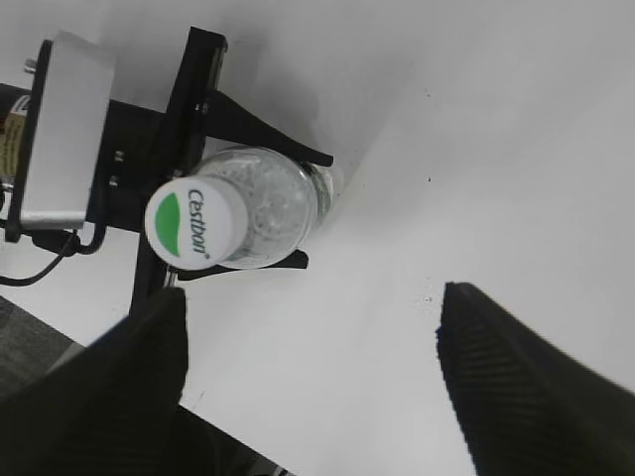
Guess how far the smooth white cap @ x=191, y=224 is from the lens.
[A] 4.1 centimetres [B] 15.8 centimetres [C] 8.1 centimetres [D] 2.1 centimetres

B

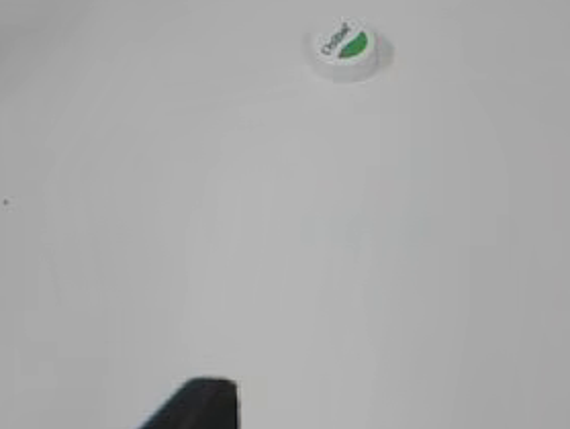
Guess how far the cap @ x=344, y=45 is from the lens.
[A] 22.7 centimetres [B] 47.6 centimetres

B

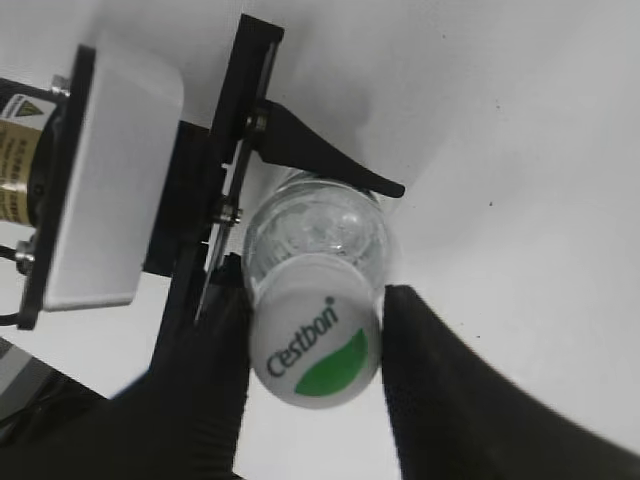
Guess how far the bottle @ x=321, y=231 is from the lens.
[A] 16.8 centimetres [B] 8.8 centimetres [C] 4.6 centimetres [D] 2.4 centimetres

A

